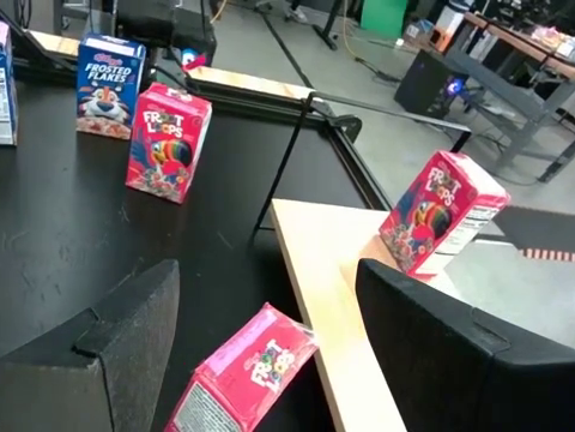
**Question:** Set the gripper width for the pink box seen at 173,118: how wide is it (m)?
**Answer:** roughly 0.079 m

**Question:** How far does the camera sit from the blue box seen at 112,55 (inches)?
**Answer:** roughly 18.4 in

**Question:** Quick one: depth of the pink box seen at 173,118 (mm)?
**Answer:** roughly 414 mm

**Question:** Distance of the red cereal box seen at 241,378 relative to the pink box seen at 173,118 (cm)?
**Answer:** roughly 29.0 cm

